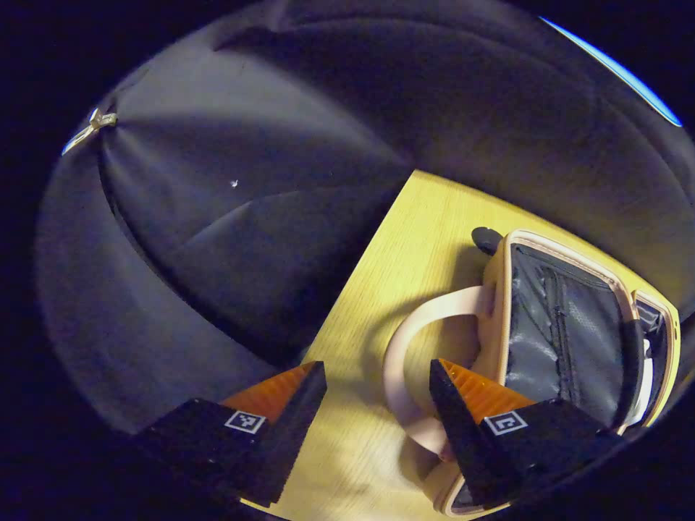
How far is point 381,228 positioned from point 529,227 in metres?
0.264

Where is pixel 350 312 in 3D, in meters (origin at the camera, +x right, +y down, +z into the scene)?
(0.002, 0.057, 0.219)

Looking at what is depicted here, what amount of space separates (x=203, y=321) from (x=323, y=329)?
23.6cm

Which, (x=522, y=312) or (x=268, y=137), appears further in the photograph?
(x=268, y=137)

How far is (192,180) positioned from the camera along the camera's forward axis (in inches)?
11.59

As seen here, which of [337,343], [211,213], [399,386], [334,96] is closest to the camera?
[399,386]

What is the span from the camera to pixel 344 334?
0.204m

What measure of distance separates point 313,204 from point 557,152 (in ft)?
1.371

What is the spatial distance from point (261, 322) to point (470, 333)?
285mm

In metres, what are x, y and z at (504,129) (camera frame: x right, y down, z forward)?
(0.192, -0.196, 0.200)

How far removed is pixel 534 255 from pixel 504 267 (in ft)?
0.219

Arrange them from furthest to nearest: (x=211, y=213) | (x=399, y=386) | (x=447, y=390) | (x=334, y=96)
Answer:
(x=211, y=213) → (x=334, y=96) → (x=399, y=386) → (x=447, y=390)

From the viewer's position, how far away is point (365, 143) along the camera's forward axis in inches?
13.25

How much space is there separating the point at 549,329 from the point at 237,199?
0.494 metres

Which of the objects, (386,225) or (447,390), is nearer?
(447,390)

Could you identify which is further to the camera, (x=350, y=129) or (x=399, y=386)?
(x=350, y=129)

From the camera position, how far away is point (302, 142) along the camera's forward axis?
32.2 centimetres

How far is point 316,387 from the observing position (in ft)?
0.390

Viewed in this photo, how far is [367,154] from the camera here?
0.357 meters

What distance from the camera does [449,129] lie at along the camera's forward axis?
25.4cm

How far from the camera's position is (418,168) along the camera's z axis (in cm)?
38.2

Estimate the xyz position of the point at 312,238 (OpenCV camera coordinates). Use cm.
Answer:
(-6.3, -4.4, 40.5)

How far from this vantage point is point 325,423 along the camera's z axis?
149 millimetres
